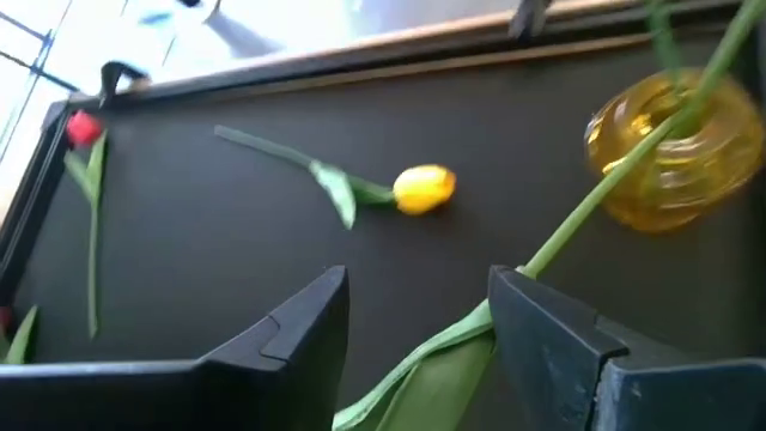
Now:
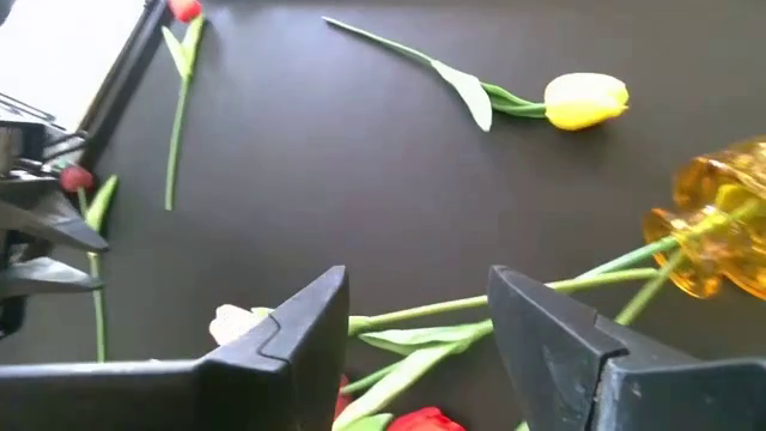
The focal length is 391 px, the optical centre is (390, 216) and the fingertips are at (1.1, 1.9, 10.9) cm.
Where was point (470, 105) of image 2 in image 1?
[339, 202]
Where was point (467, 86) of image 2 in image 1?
[336, 183]
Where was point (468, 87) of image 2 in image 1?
[337, 184]
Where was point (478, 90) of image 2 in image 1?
[345, 186]
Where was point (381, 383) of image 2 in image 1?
out of view
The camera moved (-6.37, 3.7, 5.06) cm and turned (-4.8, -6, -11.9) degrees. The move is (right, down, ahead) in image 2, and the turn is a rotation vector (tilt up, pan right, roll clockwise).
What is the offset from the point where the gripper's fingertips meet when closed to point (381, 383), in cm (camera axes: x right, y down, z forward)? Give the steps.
Same point in image 1: out of view, so can't triangulate
Estimated depth ≈ 25.0 cm
Right of the camera = (x − centre x) × depth / focal length = (381 − 390) × 25.0 / 391 = -0.6 cm
Down from the camera = (y − centre y) × depth / focal length = (383 − 216) × 25.0 / 391 = 10.7 cm
Offset = (right, down, depth) − fingertips = (-0.6, 10.7, 25.0) − (1.1, 1.9, 10.9) = (-1.7, 8.8, 14.1) cm
Between the fingers? no
